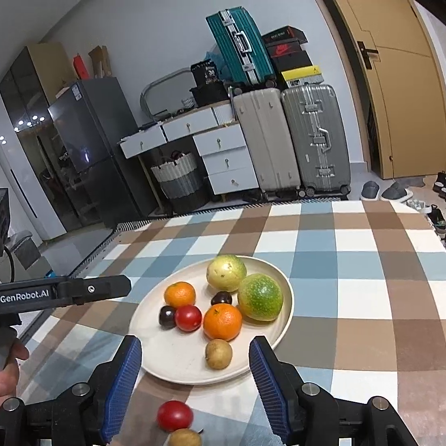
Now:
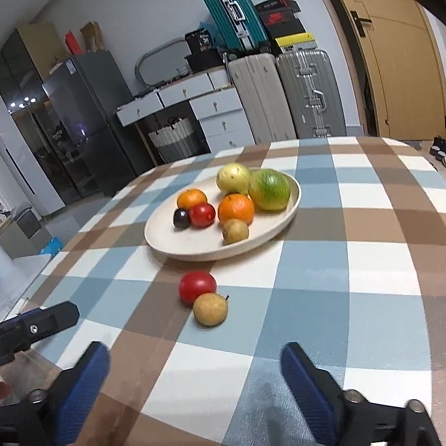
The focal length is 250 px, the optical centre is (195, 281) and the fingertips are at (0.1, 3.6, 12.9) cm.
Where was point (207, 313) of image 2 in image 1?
out of view
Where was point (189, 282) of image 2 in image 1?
[168, 412]
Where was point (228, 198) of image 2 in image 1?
[214, 311]
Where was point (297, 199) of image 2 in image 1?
[290, 308]
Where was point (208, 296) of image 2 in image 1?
[183, 431]
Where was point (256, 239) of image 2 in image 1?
[238, 364]
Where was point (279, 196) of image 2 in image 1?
[270, 311]
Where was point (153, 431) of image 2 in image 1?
out of view
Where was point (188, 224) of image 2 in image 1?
[173, 325]
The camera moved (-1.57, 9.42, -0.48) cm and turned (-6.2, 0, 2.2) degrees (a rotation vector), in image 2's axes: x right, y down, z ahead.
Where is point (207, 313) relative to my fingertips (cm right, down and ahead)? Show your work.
Match in image 1: out of view, so can't triangulate
Depth by eye ≈ 18.7 cm
Right of the camera = (x - centre x) · depth / focal length = (207 - 195) · 18.7 / 250 = 0.9 cm
Down from the camera = (y - centre y) · depth / focal length = (313 - 281) · 18.7 / 250 = 2.4 cm
Offset = (right, down, depth) - fingertips = (0.9, 2.4, 18.7) - (0.1, 3.6, 12.9) = (0.8, -1.2, 5.8) cm
If I closed now, would that point be between the fingertips? no
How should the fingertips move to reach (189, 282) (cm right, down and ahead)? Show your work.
Match in image 1: (168, 412)
Lens distortion: too large to triangulate
Depth by eye ≈ 21.1 cm
Right of the camera = (x - centre x) · depth / focal length = (189 - 195) · 21.1 / 250 = -0.5 cm
Down from the camera = (y - centre y) · depth / focal length = (282 - 281) · 21.1 / 250 = 0.1 cm
Offset = (right, down, depth) - fingertips = (-0.5, 0.1, 21.1) - (0.1, 3.6, 12.9) = (-0.6, -3.5, 8.2) cm
If I closed now, would that point be between the fingertips? no
